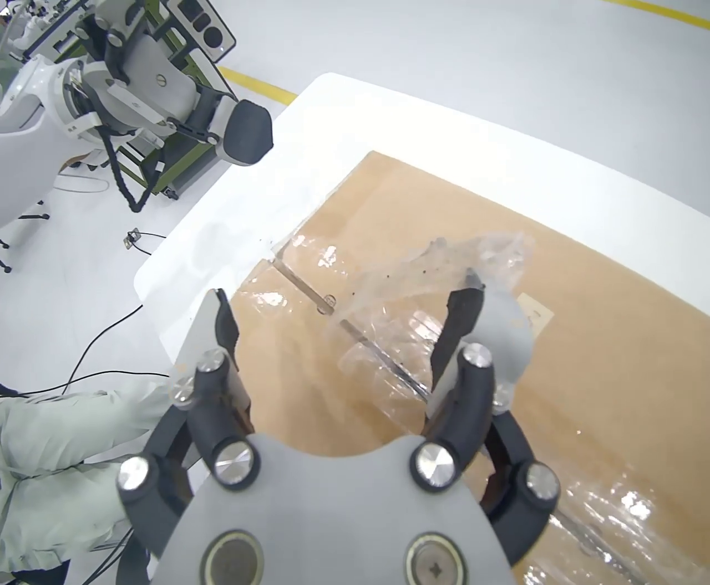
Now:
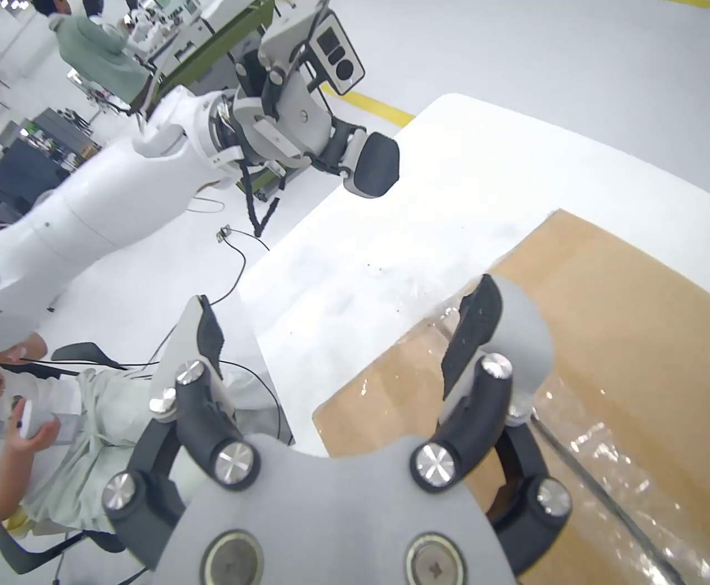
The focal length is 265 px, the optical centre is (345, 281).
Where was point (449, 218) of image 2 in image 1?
[334, 186]
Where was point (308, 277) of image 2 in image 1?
[207, 261]
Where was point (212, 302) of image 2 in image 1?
[127, 315]
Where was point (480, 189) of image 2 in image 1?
[359, 157]
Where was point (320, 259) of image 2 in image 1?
[217, 241]
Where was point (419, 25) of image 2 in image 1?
[321, 12]
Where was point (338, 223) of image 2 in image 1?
[233, 203]
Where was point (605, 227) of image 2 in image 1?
[461, 179]
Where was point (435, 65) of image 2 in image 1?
[339, 52]
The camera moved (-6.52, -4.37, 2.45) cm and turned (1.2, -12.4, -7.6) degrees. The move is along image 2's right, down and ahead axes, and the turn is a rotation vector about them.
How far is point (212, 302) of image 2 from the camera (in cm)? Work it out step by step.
In image 1: (127, 315)
Lens distortion: small
Corrected for the turn = (127, 315) rotated by (-1.2, 12.4, 7.6) degrees = (207, 294)
Disparity in y = 294 - 302 = -8 px, too small to triangulate
Estimated depth ~ 150.6 cm
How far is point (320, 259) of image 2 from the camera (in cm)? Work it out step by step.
In image 1: (217, 241)
Lens distortion: small
Corrected for the turn = (217, 241) rotated by (-1.2, 12.4, 7.6) degrees = (287, 238)
Disparity in x = 287 - 320 = -33 px
Pixels from centre = 287 - 345 = -58 px
Depth = (focal length * move right - pixels from centre * move ahead) / disparity = (265 * (-6.52) - (-58) * 2.45) / (-33) = (-1727.8 - (-142.1)) / (-33) = -1585.7 / (-33) = 48.1 cm
